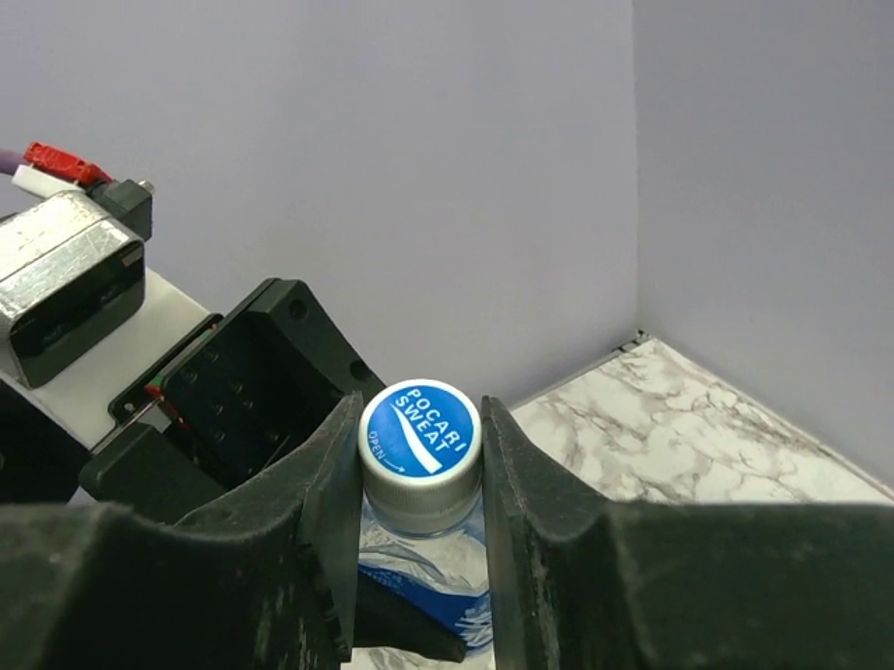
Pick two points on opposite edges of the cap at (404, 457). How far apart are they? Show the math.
Physical size ≈ 2.2 cm
Opposite edges: (361, 457), (479, 457)
Size in the image = 479 − 361 = 118 px
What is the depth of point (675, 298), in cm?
87.0
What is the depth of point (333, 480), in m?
0.090
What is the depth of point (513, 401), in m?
0.928
